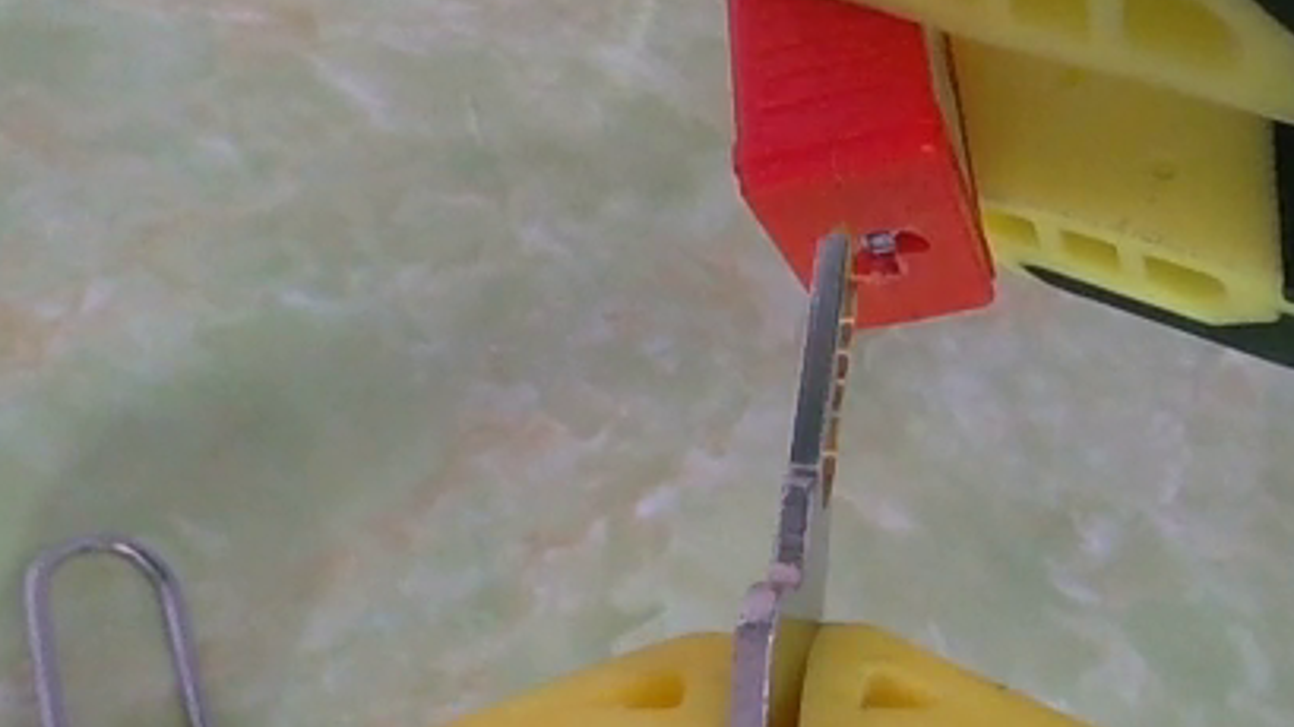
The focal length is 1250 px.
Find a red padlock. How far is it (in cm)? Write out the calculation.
Position in the image: (836, 156)
Edge pixels: (736, 165), (957, 121)
Size in the image = √((957 - 736)² + (165 - 121)²) = 225 px
True size ≈ 2.2 cm
Depth = focal length · true size / size in the image = 1250 · 2.2 / 225 = 12.2 cm
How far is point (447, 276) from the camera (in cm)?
36.4
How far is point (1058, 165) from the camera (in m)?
0.15
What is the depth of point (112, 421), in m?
0.28
